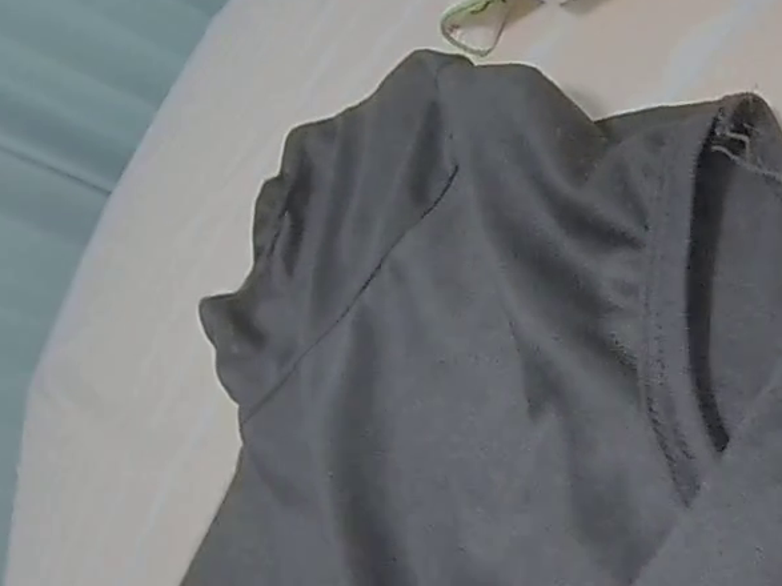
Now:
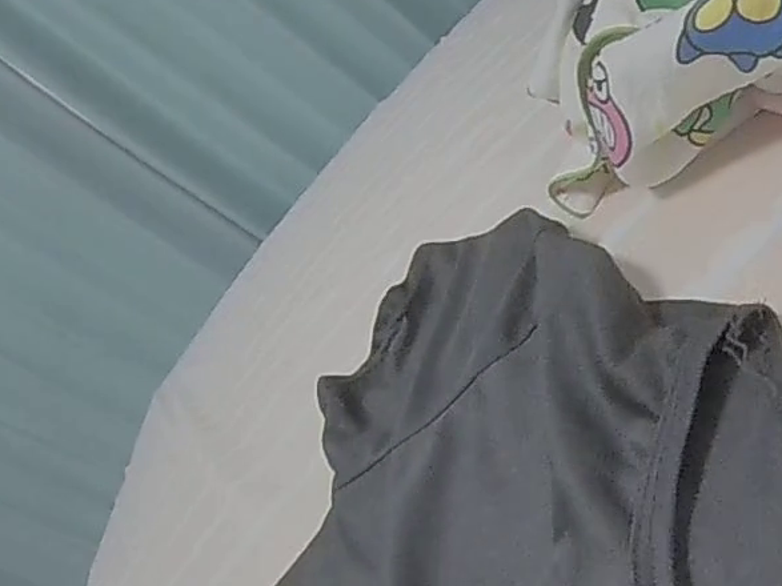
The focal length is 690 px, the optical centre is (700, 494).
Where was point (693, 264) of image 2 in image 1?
[641, 72]
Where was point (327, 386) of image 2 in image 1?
[210, 310]
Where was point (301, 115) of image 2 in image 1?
[135, 50]
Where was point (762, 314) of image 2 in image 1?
[752, 104]
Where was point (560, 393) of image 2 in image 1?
[506, 240]
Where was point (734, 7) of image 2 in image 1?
out of view
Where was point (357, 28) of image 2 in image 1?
out of view
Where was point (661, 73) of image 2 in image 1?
out of view
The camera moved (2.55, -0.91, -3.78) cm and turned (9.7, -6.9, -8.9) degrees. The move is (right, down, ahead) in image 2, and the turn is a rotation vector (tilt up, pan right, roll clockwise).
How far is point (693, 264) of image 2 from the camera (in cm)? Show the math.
Match in image 1: (641, 72)
Lens distortion: too large to triangulate
Depth by eye ≈ 24.5 cm
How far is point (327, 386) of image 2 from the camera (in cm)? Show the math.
Match in image 1: (210, 310)
Lens distortion: too large to triangulate
Depth by eye ≈ 35.4 cm
